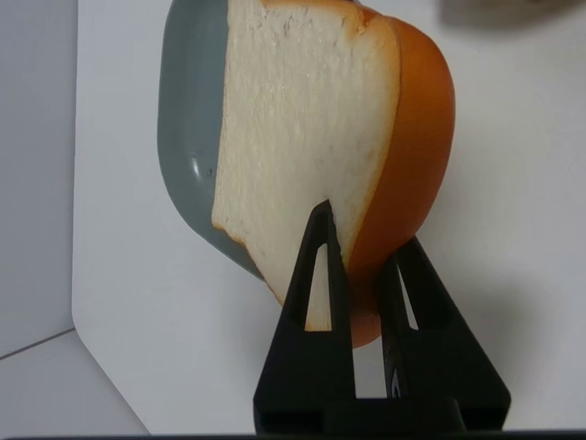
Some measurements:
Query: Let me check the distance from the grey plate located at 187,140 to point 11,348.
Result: 35.8 centimeters
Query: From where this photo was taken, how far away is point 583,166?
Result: 11.9 centimeters
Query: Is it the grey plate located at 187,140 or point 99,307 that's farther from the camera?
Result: Point 99,307
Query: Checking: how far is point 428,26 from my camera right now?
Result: 14.3 centimeters
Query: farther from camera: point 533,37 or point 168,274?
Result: Point 168,274
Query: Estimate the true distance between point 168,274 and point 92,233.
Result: 12.6 centimeters
